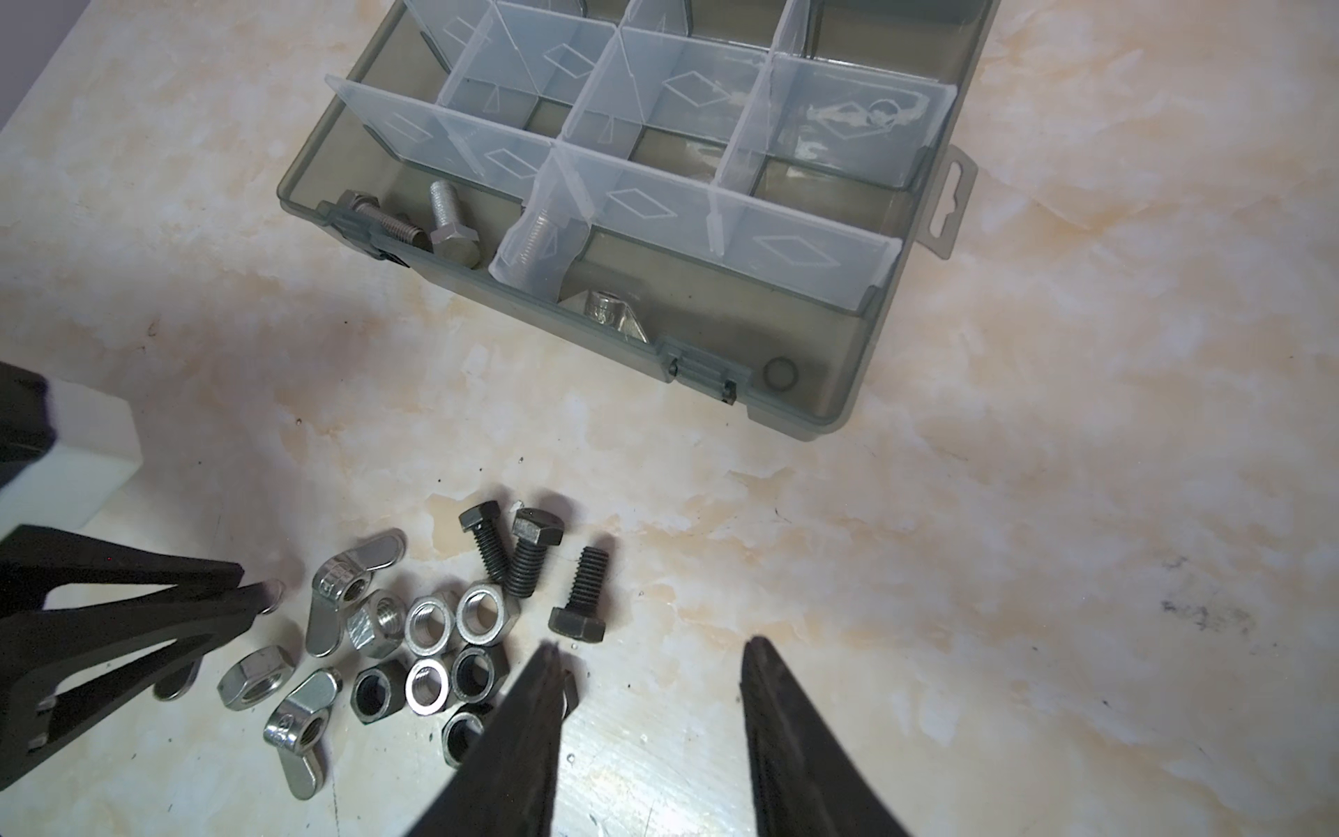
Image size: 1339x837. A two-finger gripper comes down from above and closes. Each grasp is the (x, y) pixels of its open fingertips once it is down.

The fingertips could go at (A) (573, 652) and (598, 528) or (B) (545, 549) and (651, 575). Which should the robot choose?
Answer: A

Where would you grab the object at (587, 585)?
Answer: [[539, 602], [632, 618]]

